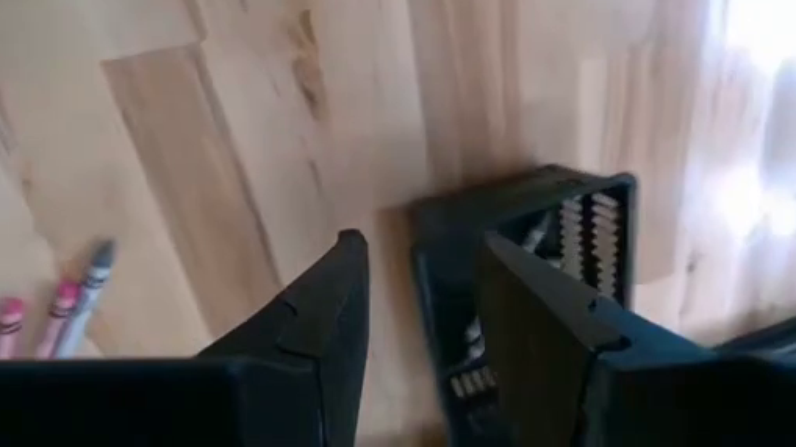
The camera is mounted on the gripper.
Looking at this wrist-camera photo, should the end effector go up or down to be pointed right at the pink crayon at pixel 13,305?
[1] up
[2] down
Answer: 2
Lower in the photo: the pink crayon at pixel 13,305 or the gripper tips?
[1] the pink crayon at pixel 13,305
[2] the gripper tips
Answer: 1
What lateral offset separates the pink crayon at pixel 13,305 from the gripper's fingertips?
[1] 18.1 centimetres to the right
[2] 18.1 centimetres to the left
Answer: 2
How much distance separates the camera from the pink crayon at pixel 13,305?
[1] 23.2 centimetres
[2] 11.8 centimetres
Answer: 1
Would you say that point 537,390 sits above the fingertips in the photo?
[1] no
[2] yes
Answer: 1
